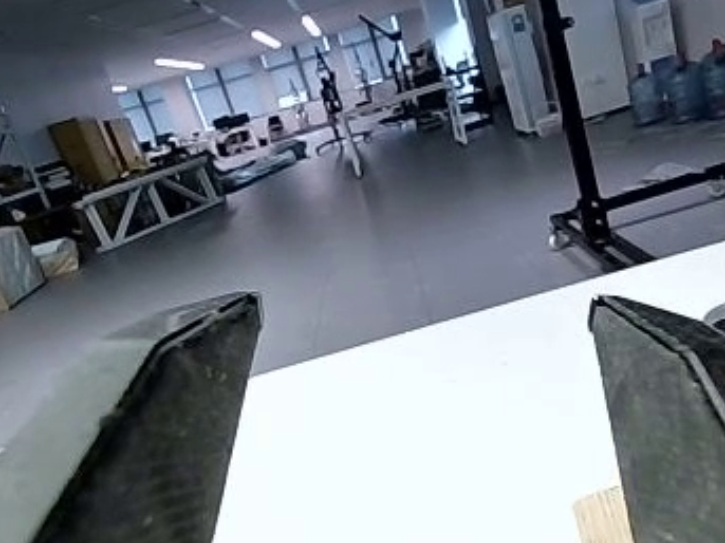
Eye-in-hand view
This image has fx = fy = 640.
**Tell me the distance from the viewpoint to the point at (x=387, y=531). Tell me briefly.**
About 300 millimetres from the camera.

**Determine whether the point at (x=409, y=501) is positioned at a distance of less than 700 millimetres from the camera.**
yes

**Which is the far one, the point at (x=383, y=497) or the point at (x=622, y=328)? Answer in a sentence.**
The more distant is the point at (x=383, y=497).

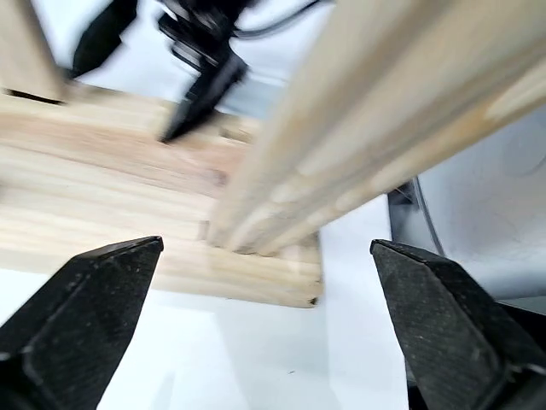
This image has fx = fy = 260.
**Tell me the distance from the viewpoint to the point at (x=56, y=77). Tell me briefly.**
About 179 millimetres from the camera.

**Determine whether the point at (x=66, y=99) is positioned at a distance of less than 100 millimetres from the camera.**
no

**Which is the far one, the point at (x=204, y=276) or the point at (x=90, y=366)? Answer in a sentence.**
The more distant is the point at (x=204, y=276).

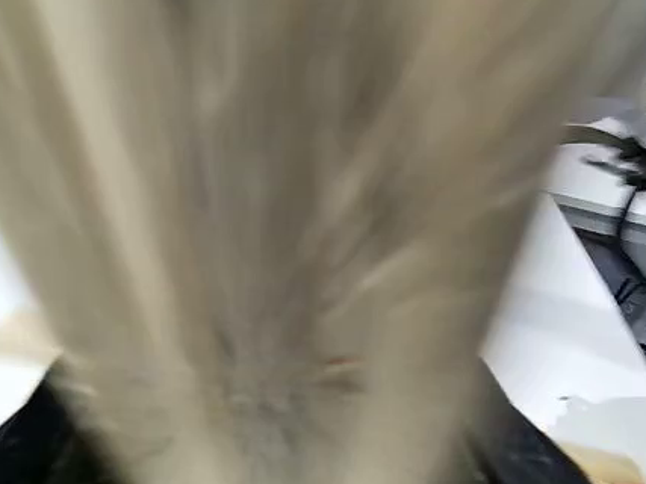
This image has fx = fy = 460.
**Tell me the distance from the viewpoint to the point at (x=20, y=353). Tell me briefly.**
About 242 millimetres from the camera.

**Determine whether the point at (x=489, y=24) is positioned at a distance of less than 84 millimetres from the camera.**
yes

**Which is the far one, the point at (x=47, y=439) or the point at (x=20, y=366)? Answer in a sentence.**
The more distant is the point at (x=20, y=366).

